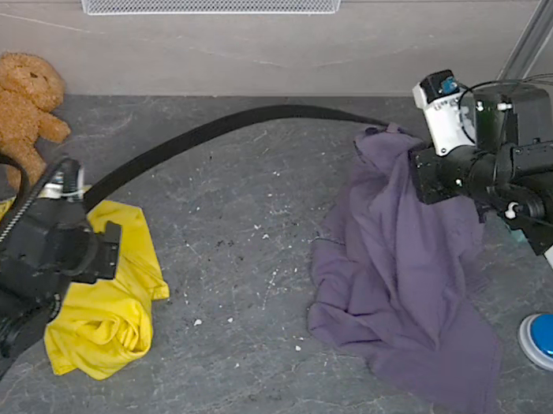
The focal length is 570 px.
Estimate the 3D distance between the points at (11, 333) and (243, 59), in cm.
80.7
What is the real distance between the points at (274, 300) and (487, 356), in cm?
33.3
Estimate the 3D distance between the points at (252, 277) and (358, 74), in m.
0.52
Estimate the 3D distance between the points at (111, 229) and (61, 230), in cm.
14.6
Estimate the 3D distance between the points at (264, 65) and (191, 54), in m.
0.16
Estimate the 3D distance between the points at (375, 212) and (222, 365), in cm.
33.0
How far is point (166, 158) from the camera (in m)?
0.99
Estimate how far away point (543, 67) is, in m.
1.16
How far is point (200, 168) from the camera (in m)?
1.12
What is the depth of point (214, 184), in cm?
109.5
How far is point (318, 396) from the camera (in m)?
0.85
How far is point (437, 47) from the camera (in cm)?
117.5
